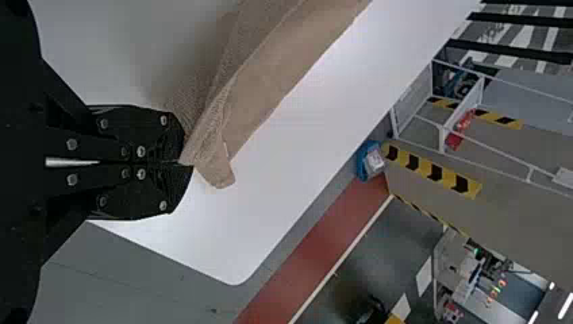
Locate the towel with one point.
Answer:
(269, 88)

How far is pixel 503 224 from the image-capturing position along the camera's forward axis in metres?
2.06

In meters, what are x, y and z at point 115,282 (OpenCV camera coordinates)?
(-0.801, 0.559, 1.329)

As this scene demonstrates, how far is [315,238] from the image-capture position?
2.43 metres

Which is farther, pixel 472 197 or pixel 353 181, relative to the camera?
pixel 353 181

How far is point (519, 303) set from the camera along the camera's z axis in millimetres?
10952

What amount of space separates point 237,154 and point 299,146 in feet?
0.44

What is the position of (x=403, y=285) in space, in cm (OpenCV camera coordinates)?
(208.5, 231.8, 540.9)

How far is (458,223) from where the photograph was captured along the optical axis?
2.50 m

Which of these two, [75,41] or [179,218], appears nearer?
[75,41]

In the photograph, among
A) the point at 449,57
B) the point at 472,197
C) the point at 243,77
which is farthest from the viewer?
the point at 449,57

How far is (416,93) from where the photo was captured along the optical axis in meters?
2.40

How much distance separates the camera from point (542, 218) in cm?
178.1

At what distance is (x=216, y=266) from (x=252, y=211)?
0.12m

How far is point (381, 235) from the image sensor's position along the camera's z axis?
351.1 centimetres

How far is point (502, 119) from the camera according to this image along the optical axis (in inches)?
88.43

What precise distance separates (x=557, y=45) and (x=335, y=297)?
19.495 ft

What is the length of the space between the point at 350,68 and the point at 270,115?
7.59 inches
